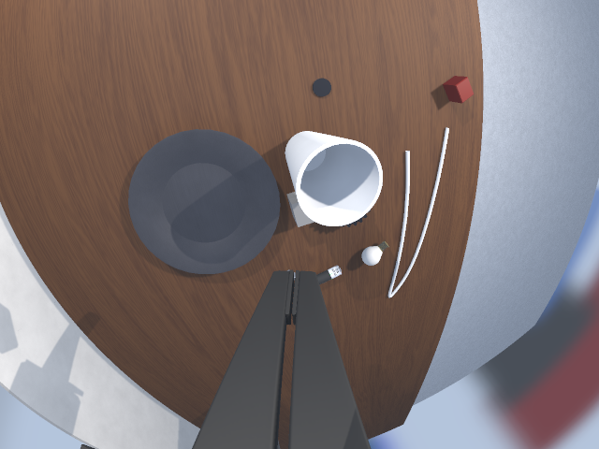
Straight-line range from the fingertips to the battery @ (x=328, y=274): 245 mm.
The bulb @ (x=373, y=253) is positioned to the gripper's right.
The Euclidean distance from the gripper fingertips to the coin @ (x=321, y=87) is 210 mm.
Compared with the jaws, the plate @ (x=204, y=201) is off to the left.
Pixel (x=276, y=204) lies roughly 174 mm from the fingertips.
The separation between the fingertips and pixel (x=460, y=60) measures 346 mm.
